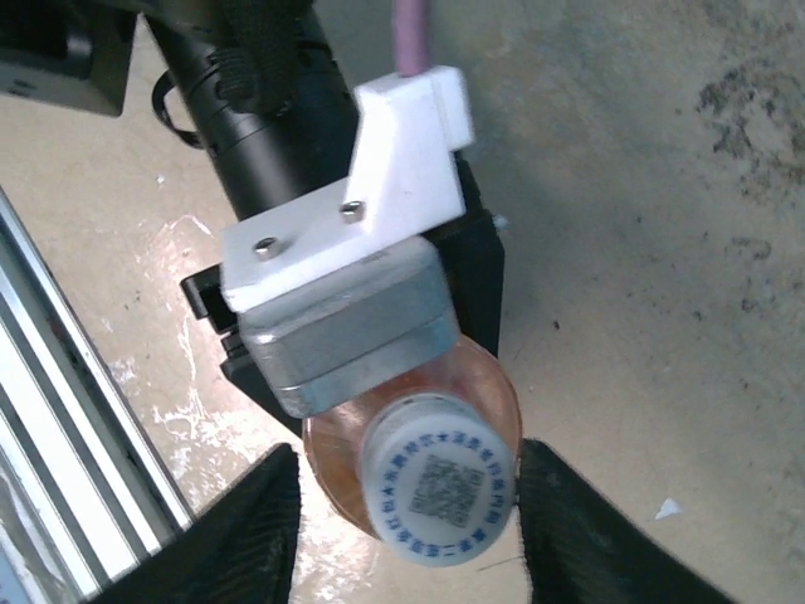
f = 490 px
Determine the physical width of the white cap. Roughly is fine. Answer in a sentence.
I'd say 3 cm.

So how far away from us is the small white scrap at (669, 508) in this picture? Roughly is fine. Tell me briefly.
About 27 cm.

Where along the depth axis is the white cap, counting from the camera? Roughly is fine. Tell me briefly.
Approximately 9 cm.

